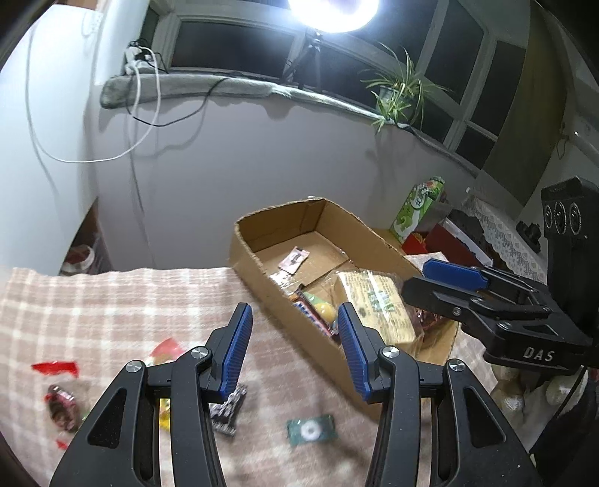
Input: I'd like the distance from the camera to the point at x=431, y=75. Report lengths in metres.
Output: The point at x=431, y=75 sits about 1.117 m away.
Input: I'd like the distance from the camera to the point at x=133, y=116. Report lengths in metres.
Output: The point at x=133, y=116 sits about 0.368 m away.
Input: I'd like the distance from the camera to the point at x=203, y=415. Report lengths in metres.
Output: The point at x=203, y=415 sits about 0.049 m away.
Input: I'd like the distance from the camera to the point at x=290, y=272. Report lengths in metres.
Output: The point at x=290, y=272 sits about 0.279 m away.
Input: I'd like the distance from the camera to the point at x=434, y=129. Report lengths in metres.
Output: The point at x=434, y=129 sits about 1.511 m away.
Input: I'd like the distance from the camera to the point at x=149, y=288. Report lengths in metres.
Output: The point at x=149, y=288 sits about 0.213 m away.
